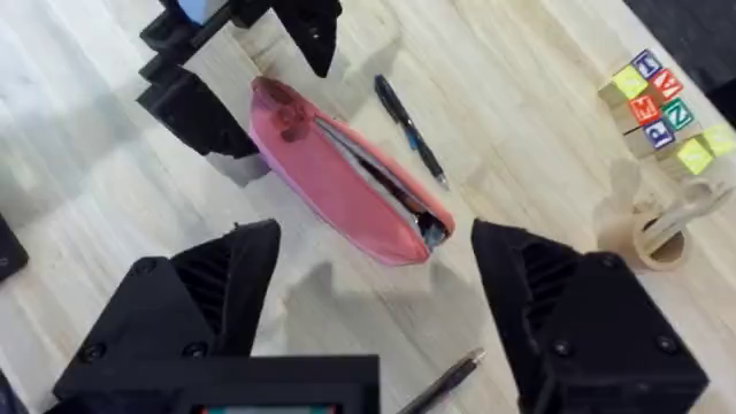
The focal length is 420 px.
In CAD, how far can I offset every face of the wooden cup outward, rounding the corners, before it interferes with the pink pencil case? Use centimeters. 18 centimeters.
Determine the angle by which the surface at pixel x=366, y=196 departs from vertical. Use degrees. 41°.
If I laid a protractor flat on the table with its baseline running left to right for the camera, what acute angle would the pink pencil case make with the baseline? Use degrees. 40°.
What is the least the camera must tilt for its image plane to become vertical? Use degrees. 80°.
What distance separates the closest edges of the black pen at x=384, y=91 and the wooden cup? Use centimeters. 17 centimeters.
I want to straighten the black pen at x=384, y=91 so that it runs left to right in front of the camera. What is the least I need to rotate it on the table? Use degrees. 58°.
